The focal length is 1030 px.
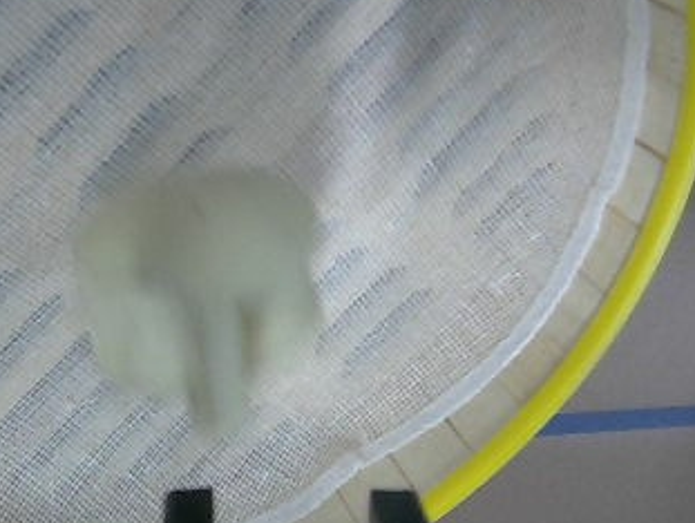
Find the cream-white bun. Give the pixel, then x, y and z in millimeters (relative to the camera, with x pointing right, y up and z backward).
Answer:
(204, 284), at (-30, -5, -219)

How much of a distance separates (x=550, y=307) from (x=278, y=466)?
8.1 centimetres

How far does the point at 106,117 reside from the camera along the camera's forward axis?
203 mm

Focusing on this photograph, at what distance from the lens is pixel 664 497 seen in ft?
1.463

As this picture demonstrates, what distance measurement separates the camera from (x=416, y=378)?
0.278 m

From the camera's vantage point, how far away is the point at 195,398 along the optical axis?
235 mm

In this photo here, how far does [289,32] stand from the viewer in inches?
8.32

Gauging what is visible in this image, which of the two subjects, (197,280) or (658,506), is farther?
(658,506)

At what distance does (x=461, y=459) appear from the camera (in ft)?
0.919

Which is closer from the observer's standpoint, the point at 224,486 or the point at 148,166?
the point at 148,166

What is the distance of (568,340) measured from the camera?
272 millimetres

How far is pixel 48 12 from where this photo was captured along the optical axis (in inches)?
7.30

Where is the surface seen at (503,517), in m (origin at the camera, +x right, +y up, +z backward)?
(0.057, -0.094, -0.403)

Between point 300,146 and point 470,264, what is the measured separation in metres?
0.061

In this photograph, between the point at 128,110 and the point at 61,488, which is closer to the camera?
the point at 128,110

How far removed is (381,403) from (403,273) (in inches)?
1.47

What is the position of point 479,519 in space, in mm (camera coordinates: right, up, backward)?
(47, -94, -397)

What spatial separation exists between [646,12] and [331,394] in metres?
0.121
